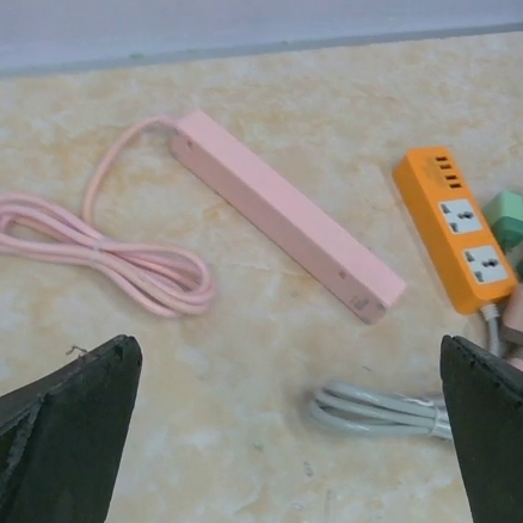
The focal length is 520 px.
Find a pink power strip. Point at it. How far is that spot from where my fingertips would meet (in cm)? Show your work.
Where the fingertips would meet: pixel (288, 350), depth ≈ 14.9 cm
Pink power strip: pixel (260, 194), depth ≈ 40.0 cm
Ahead = object depth − fingertip depth = 40.0 − 14.9 = 25.1 cm
Right of the fingertips ≈ -2.2 cm
Down from the fingertips ≈ -8.8 cm
Total distance = √(ahead² + right² + down²) = √(25.1² + (-2.2)² + (-8.8)²) = 26.7 cm
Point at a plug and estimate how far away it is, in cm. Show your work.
Pixel: (503, 211)
Edge pixels: (497, 194), (519, 241)
Apparent size = √((519 − 497)² + (241 − 194)²) = 52 px
Actual size ≈ 4.7 cm
Distance = focal length × actual size ÷ apparent size = 520 × 4.7 ÷ 52 = 47.0 cm
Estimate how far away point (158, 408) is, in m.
0.349
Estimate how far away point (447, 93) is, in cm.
58.0
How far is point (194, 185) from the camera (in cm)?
43.7
